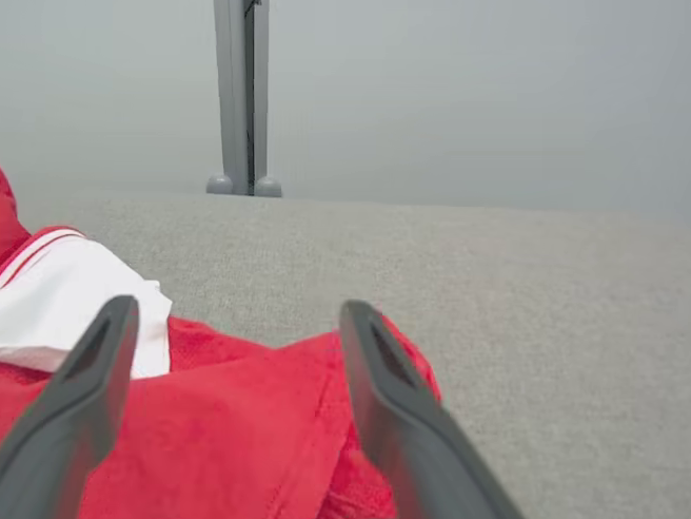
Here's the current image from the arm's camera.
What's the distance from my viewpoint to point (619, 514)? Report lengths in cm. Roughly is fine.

23

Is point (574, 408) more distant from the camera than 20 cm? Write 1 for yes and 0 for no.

1

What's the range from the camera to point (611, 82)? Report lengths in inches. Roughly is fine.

26

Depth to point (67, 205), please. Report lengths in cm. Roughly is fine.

41

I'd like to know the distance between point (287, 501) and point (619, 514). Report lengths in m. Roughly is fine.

0.14

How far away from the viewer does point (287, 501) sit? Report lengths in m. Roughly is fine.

0.19

